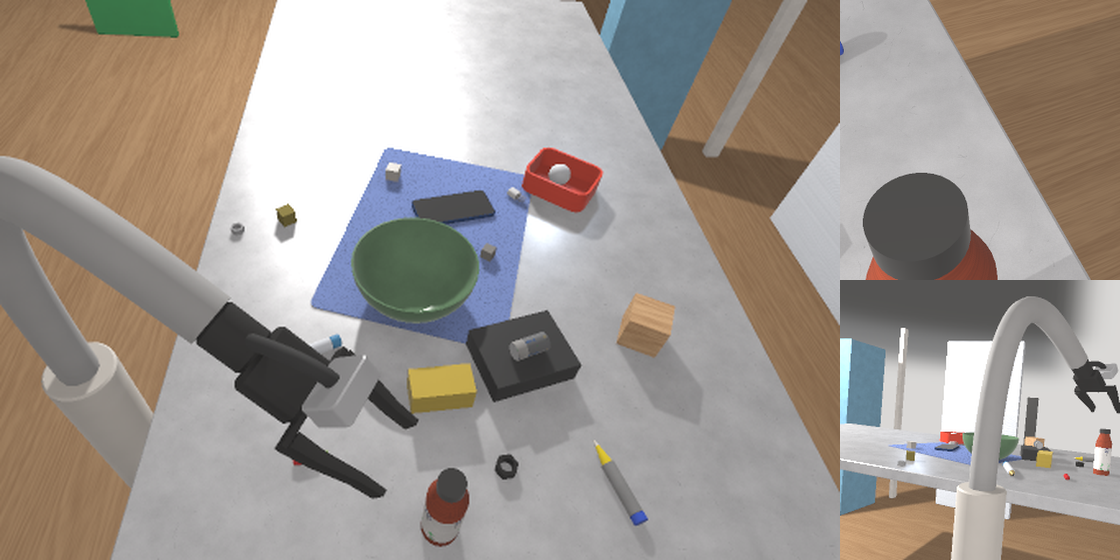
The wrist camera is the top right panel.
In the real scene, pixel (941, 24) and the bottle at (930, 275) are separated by 29.3 cm, point to point.
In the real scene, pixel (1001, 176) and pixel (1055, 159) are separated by 93.6 cm, point to point.
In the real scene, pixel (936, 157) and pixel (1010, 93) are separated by 105.9 cm, point to point.
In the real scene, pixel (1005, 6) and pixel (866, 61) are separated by 126.0 cm, point to point.
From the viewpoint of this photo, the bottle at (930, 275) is 16.7 cm away.
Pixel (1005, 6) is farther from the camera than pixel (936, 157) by 126.6 cm.
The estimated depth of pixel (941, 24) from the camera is 43.2 cm.
